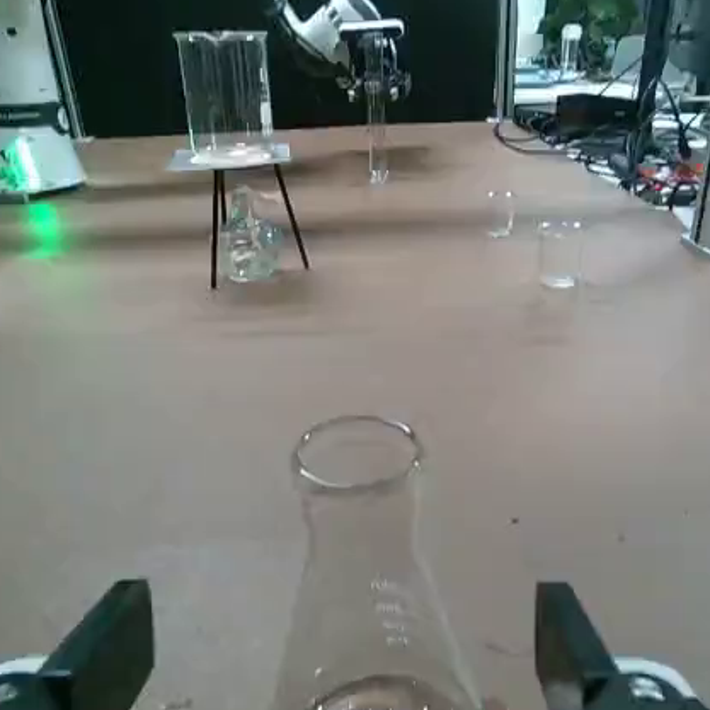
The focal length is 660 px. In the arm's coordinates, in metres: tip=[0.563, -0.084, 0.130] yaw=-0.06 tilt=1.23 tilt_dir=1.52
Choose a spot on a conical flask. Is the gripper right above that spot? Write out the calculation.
Conical flask: pixel (373, 685)
Going straight down, the gripper lands: below the image
Gap right in the image ≈ 0.000 m
Gap up in the image ≈ 0.070 m
Image right, in the arm's axes = (cos(yaw), sin(yaw)) = (cos(-0.06), sin(-0.06)) = (0.998, -0.060)
Image up, in the arm's axes = (-sin(yaw), cos(yaw)) = (0.060, 0.998)
Move = gap right × image right + gap up × image up = 0.000 × (0.998, -0.060) + 0.070 × (0.060, 0.998) = (0.004, 0.070) m
New position = tip + move = (0.563, -0.084) + (0.004, 0.070) = (0.567, -0.014) m
Length of the move = √(0.004² + 0.070²) = 0.070 m
Lined up (within 0.02 m)? 0.070 ≥ 0.02, so no
